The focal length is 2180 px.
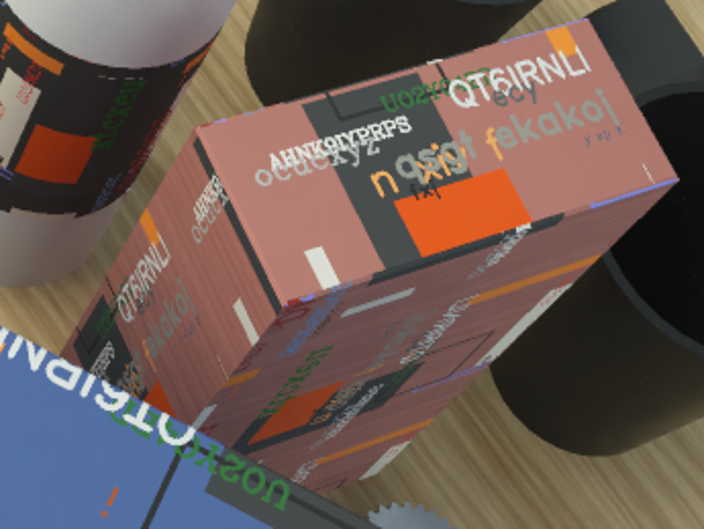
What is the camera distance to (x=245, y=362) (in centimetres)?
43.1

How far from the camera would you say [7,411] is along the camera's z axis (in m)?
0.365

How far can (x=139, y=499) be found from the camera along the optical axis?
0.367 meters

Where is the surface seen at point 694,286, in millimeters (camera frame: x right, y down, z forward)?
(96, 6, 630)

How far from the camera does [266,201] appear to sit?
417 millimetres

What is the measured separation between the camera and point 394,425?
549mm

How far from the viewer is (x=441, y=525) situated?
588 mm

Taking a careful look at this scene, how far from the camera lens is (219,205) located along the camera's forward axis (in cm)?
41.9

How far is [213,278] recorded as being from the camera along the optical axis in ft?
1.410

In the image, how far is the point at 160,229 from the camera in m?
0.444
